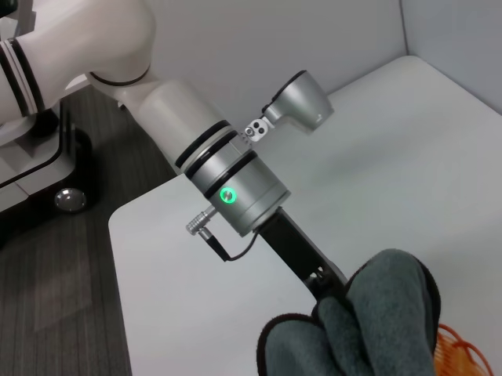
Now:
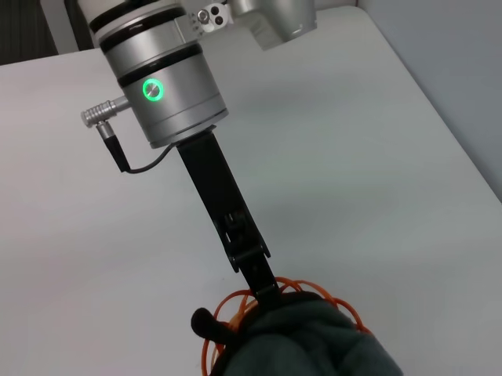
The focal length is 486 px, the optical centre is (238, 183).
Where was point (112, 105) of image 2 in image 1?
[205, 214]
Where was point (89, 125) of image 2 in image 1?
[193, 233]
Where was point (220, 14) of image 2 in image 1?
[260, 126]
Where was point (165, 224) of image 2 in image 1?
[287, 296]
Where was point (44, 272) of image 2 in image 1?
[200, 362]
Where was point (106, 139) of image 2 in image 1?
[207, 240]
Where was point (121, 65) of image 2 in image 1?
[203, 184]
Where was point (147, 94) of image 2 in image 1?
[225, 199]
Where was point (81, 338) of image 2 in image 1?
out of view
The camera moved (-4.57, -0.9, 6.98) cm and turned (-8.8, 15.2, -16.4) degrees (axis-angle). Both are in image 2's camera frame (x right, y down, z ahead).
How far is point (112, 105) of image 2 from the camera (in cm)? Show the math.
In image 1: (205, 214)
Lens distortion: small
With the camera's turn undone = (205, 214) rotated by (8.8, -15.2, 16.4) degrees = (74, 109)
Parallax in x = 74 - 112 = -38 px
Pixels from centre = 74 - 238 = -164 px
Depth = (focal length · move right - pixels from centre · move ahead) / parallax = (486 · (-4.57) - (-164) · 6.98) / (-38) = (-2221.02 - (-1144.72)) / (-38) = -1076.3 / (-38) = 28.3 cm
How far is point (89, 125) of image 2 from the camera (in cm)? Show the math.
In image 1: (193, 233)
Lens distortion: small
With the camera's turn undone = (193, 233) rotated by (8.8, -15.2, 16.4) degrees = (56, 125)
Parallax in x = 56 - 89 = -33 px
Pixels from centre = 56 - 238 = -182 px
Depth = (focal length · move right - pixels from centre · move ahead) / parallax = (486 · (-4.57) - (-182) · 6.98) / (-33) = (-2221.02 - (-1270.36)) / (-33) = -950.66 / (-33) = 28.8 cm
